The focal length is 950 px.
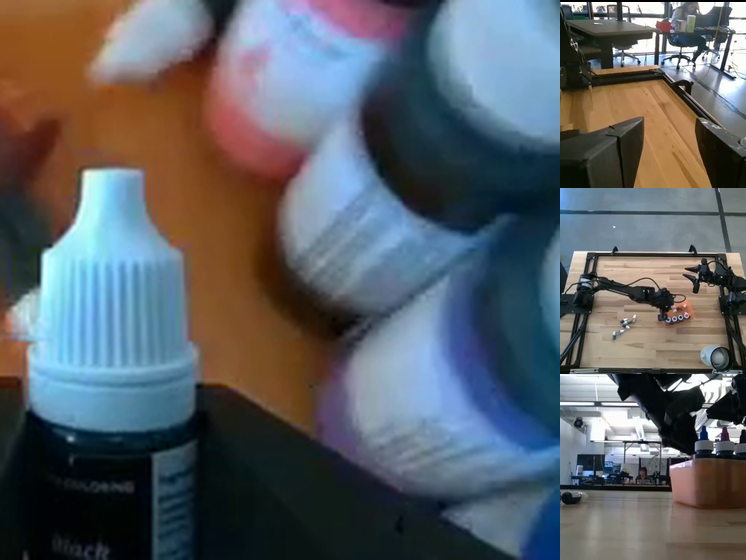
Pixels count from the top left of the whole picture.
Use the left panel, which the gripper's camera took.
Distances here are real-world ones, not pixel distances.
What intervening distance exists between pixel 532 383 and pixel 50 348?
6.7 centimetres

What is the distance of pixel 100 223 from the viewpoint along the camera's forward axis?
90 millimetres

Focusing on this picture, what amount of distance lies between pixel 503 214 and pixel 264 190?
0.08 m

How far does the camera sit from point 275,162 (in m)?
0.20

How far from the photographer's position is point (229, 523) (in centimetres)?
9.2

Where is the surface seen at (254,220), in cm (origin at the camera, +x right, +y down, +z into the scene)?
(-0.6, -1.3, 21.1)

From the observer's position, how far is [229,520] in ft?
0.30

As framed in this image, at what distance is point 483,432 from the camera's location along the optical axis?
144 millimetres

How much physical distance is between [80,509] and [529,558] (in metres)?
0.07

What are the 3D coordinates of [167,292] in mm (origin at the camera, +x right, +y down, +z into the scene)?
(-11, 1, 91)

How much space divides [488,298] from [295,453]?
0.181ft

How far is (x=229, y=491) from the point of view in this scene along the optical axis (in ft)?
0.30

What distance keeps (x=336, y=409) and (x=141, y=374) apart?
0.10m

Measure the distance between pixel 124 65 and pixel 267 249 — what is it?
0.05 m

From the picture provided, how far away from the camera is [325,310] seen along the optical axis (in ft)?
0.63

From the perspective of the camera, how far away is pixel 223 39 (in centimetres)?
19.8

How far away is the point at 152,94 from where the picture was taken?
215mm

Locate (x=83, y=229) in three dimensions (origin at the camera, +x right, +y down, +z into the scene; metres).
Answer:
(-0.019, -0.005, 0.091)
